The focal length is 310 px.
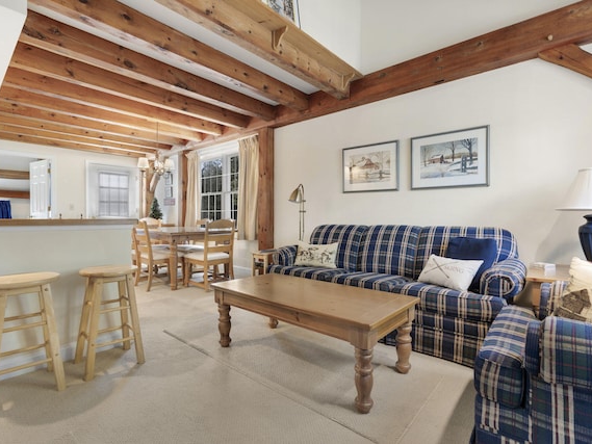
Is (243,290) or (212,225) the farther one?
(212,225)

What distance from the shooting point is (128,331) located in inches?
96.2

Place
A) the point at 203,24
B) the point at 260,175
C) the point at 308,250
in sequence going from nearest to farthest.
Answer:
1. the point at 203,24
2. the point at 308,250
3. the point at 260,175

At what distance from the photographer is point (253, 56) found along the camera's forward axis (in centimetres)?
335

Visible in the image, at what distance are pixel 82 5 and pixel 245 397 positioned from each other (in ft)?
9.29

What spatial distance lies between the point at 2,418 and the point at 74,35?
9.46 feet

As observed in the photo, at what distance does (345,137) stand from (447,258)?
2.05 meters

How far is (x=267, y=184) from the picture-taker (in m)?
4.86

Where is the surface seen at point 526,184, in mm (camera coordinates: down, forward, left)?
(-331, 2715, -2047)

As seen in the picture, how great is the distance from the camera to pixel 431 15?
314 cm

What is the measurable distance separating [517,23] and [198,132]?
16.6 feet

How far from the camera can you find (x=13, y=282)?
1.72m

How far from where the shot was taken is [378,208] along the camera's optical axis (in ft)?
12.1

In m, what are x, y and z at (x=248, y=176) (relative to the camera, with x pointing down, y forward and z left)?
(-0.77, 5.27, 0.80)

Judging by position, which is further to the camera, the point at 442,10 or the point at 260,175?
the point at 260,175

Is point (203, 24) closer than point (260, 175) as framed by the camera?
Yes

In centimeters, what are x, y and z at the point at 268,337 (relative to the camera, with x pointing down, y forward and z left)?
(97, 263, 22)

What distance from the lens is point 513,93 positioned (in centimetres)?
277

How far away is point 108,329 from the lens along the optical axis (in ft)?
7.03

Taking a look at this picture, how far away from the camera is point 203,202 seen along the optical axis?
21.3 ft

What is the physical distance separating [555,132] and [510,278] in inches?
56.7

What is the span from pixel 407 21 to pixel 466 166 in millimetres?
1700

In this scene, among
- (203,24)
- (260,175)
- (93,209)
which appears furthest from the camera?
(93,209)
